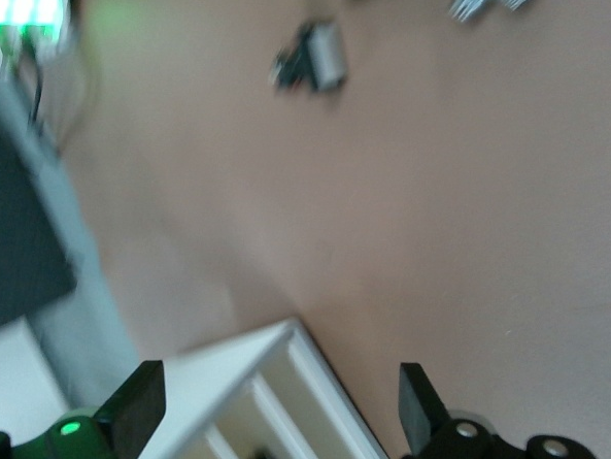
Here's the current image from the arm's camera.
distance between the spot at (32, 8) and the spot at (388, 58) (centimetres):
41.8
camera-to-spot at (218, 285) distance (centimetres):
54.0
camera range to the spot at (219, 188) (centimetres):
46.5
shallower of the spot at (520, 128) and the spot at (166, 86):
spot at (520, 128)
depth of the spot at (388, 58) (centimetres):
30.3
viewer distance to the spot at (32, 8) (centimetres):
45.2
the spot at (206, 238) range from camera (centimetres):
51.6
